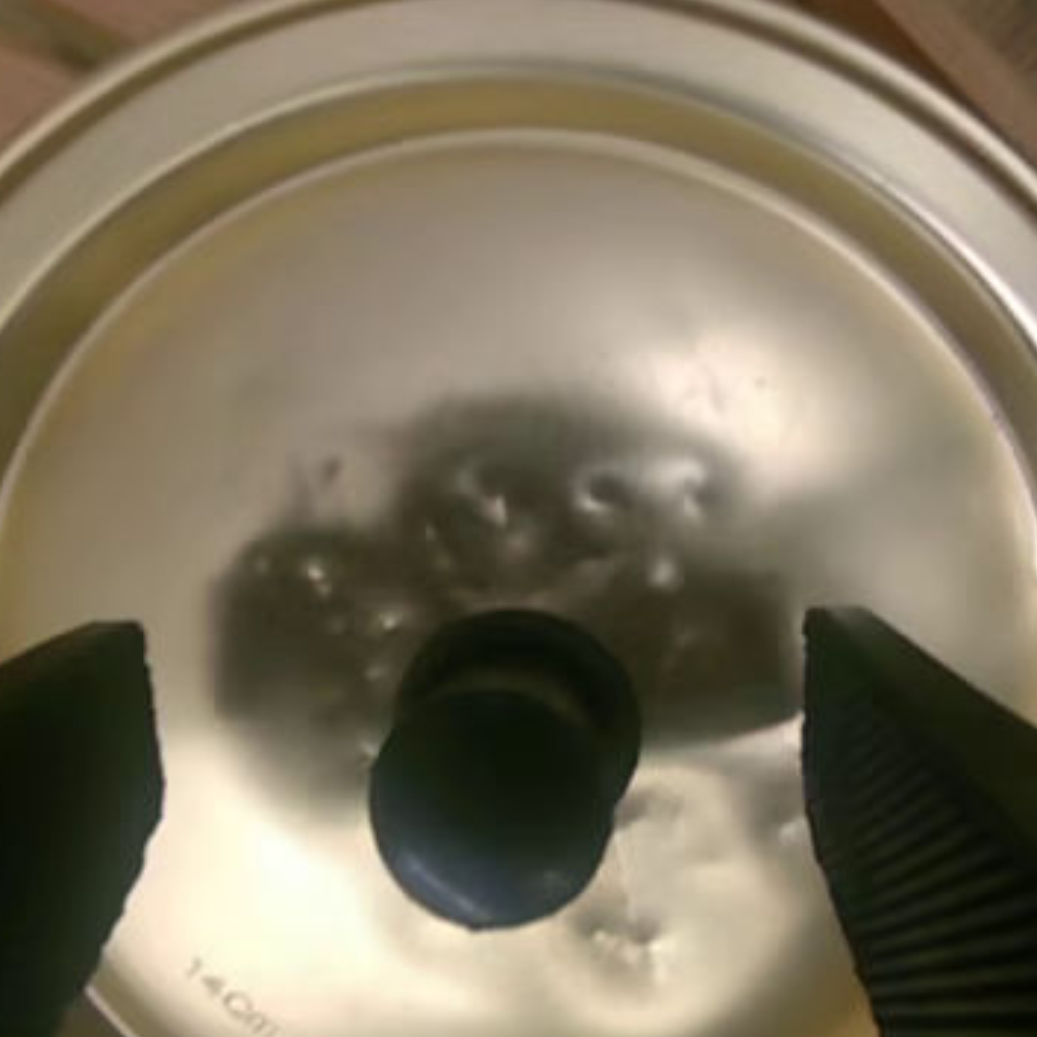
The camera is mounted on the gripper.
### How wide do my fingers need to spread to hold the black knob at (506, 768) in meters?
0.023

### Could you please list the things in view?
A shiny metal lid with a black knob, two dark gripper fingers and a brownish surface behind them are in view.

### Estimate the camera's range to the black knob at (506, 768). Measure in meters.
0.106

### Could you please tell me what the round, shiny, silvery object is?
A metal lid

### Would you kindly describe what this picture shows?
A gripper's two dark fingers are positioned on either side of the black knob on a shiny, dented metal lid, which reflects a dark shape.

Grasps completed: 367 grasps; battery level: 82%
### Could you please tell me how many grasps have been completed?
367 grasps

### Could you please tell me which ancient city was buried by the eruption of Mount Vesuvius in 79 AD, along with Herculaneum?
The Roman city of Pompeii was buried by that eruption.

### Whats the length of the black knob at (506, 768)
Measure in meters.
0.033

